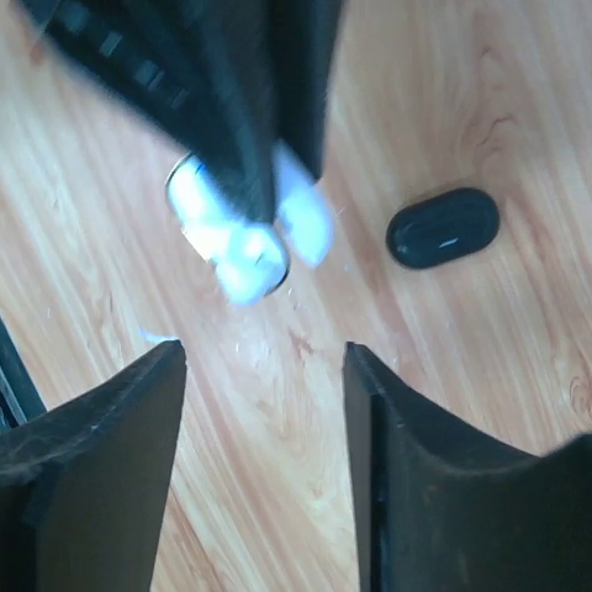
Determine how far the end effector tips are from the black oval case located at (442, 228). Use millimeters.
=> 197
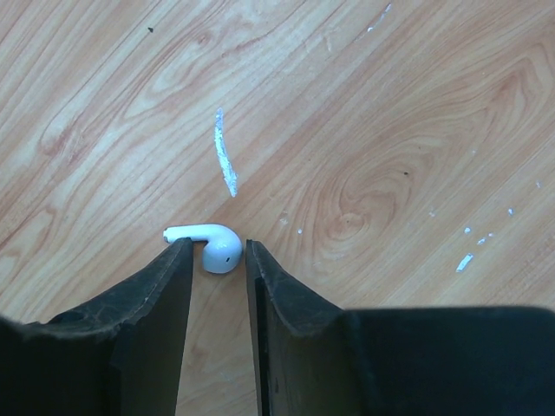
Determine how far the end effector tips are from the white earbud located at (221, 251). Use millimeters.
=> 2
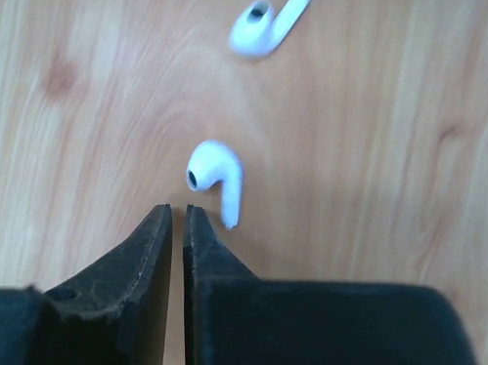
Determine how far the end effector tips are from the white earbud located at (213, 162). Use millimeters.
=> 24
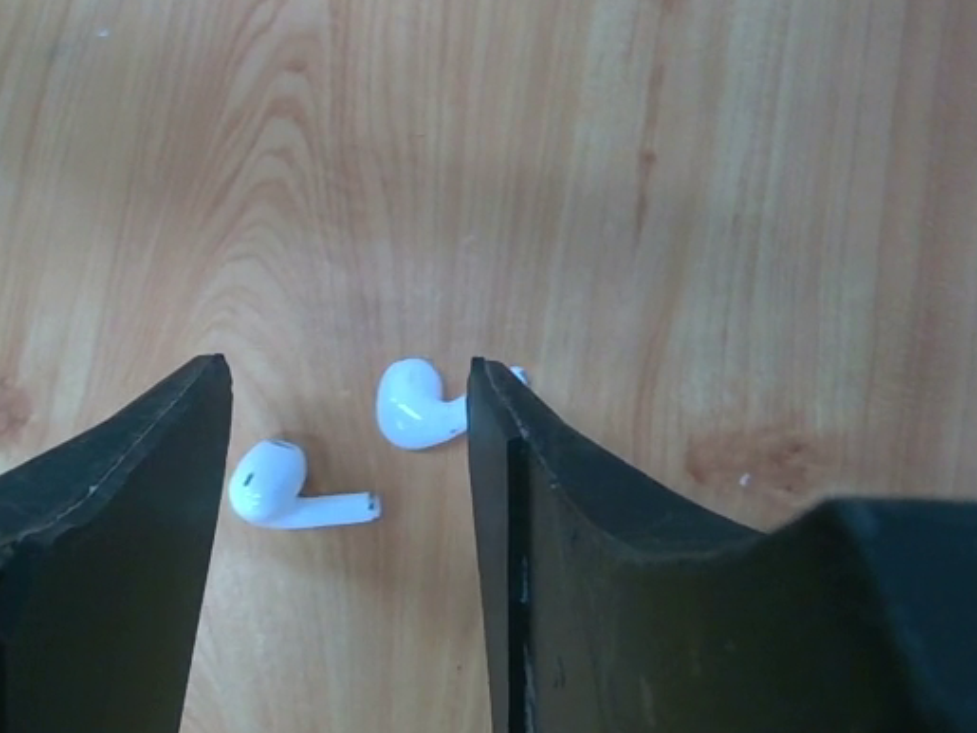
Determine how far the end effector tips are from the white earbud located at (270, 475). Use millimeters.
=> 36
